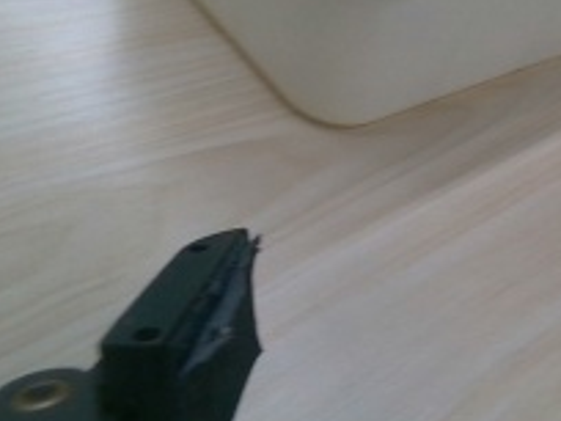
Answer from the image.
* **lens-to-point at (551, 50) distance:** 27.0 cm
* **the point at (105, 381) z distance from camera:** 7.1 cm
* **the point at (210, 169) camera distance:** 20.9 cm
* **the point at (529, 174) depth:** 23.0 cm
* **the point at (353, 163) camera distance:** 22.0 cm
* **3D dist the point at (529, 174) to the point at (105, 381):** 20.3 cm
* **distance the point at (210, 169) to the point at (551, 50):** 17.5 cm
